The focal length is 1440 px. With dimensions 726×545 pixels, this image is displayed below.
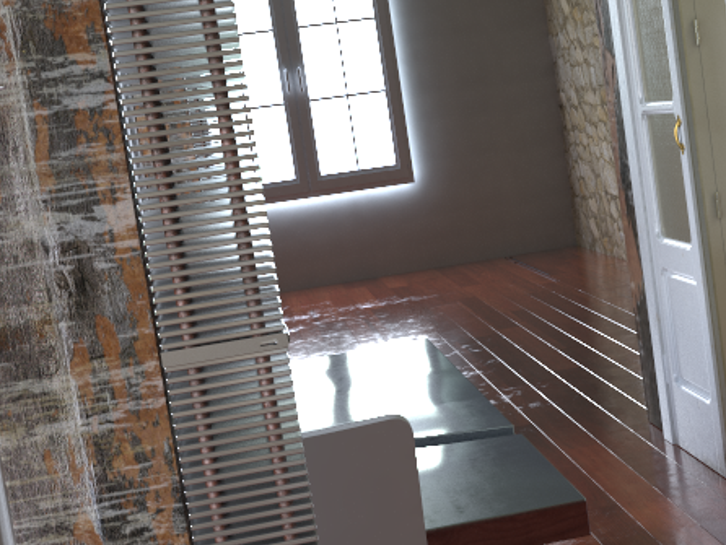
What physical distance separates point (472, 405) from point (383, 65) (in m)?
8.16

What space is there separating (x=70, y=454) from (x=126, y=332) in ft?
0.40

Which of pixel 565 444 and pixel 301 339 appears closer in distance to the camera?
pixel 565 444

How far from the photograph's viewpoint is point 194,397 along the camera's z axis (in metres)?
1.34

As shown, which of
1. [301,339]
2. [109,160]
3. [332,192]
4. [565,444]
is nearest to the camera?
[109,160]

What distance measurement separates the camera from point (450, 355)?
7.31 m

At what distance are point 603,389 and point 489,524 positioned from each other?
12.7ft

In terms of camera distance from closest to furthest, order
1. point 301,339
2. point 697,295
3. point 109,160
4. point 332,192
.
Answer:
point 109,160 → point 697,295 → point 301,339 → point 332,192

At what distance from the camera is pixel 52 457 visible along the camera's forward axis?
1.36m

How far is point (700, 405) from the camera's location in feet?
14.9

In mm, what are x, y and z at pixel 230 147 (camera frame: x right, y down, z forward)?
(-118, -113, 1320)

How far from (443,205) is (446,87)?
92 cm

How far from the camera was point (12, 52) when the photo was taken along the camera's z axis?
132cm

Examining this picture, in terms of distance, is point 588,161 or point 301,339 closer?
point 301,339

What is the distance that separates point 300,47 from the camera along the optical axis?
1083 cm

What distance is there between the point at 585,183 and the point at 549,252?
659mm

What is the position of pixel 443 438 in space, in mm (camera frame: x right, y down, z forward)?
(154, 315, 2742)

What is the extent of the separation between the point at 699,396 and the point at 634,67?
1102 mm

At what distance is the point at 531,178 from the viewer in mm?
11204

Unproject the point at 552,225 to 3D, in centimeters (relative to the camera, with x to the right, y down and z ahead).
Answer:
(149, -37, 1126)

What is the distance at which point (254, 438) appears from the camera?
1.35 metres

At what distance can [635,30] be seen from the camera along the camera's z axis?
4.65 meters

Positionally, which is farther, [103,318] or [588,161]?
[588,161]
